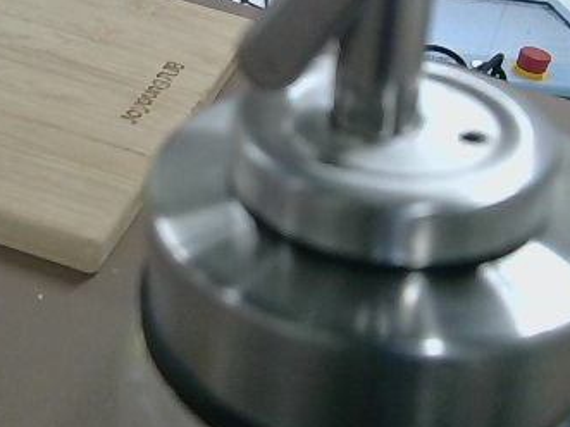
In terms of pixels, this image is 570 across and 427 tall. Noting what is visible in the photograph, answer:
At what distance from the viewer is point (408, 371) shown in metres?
0.15

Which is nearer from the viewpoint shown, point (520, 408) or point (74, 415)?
point (520, 408)

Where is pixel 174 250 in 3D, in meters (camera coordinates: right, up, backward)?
(-0.023, -0.008, -0.165)

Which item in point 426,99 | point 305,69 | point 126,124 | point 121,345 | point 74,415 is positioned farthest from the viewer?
point 126,124

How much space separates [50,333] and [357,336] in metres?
0.16

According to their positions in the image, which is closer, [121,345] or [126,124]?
[121,345]

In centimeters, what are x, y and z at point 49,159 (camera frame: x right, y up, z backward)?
(-10.0, 2.3, -33.2)

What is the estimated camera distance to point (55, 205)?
310mm

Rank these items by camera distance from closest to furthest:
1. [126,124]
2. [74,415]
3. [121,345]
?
1. [74,415]
2. [121,345]
3. [126,124]

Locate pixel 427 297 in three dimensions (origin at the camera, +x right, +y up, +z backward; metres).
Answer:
(0.028, -0.016, -0.157)

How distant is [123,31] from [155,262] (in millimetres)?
299

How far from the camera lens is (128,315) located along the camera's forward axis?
295 mm

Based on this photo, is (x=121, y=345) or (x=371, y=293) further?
(x=121, y=345)

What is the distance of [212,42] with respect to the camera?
0.45 m

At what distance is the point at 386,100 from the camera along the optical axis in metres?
0.17

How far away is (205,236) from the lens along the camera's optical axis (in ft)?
0.55

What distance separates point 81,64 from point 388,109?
0.889ft

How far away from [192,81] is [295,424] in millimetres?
279

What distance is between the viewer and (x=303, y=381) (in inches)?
6.04

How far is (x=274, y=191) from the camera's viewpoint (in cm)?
16.1

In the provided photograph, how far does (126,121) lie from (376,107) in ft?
0.73

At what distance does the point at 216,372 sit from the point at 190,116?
0.24 meters

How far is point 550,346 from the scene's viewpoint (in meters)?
0.16
